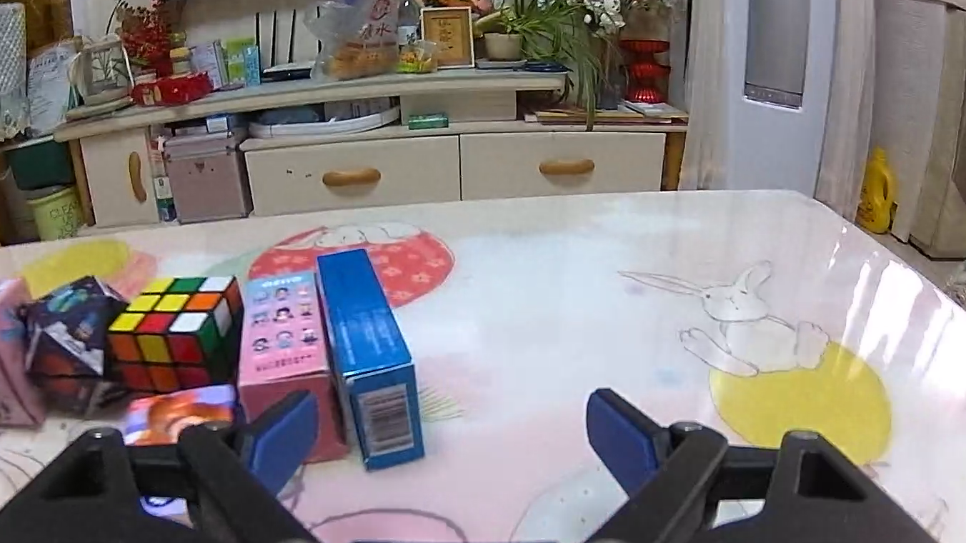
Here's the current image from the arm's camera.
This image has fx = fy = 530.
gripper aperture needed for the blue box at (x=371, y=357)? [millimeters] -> 27 millimeters.
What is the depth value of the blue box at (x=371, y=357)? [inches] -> 7 inches.
